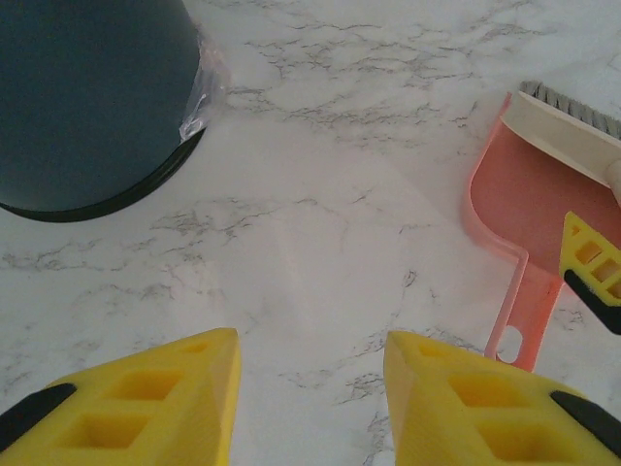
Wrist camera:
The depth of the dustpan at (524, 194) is 288 mm.
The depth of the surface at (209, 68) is 306 mm.
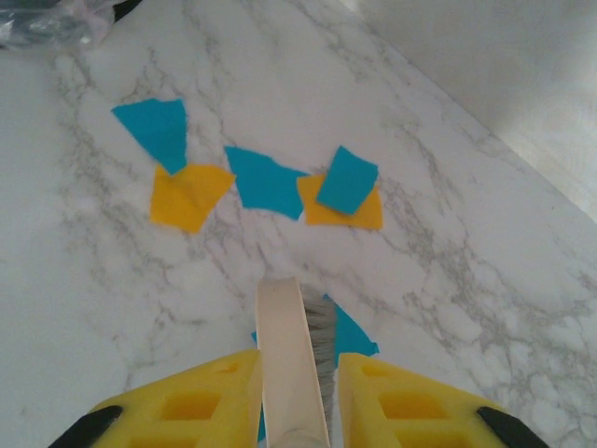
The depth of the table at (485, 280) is 293 mm.
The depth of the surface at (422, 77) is 354 mm.
